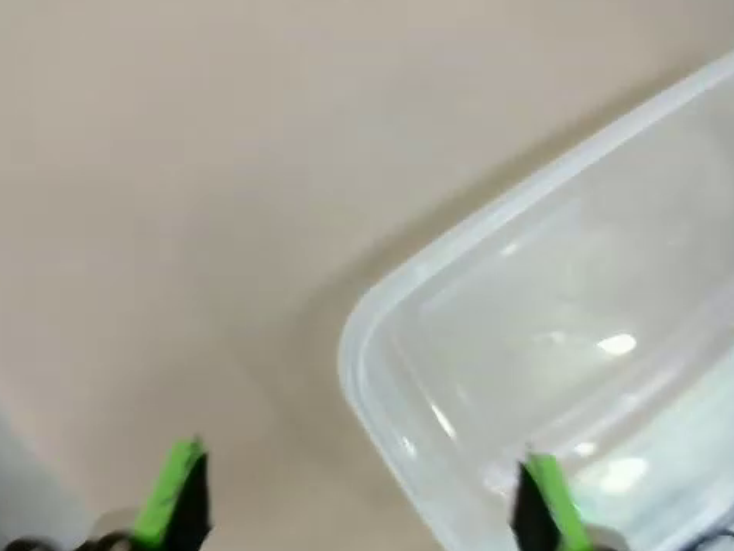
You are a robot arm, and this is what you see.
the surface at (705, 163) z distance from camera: 0.33 metres
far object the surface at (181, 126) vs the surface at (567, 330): the surface at (567, 330)
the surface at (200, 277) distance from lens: 0.29 metres
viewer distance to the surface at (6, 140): 0.27 metres
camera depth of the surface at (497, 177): 0.31 metres
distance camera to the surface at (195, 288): 0.29 metres
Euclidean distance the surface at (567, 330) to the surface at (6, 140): 0.35 metres
